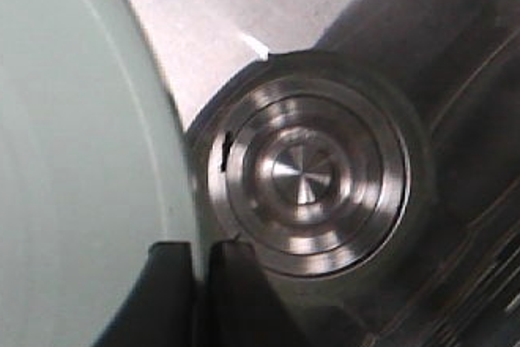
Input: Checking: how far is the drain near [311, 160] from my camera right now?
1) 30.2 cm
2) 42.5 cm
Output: 2) 42.5 cm
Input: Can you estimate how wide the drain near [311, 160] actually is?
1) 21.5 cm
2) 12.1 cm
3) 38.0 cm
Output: 2) 12.1 cm
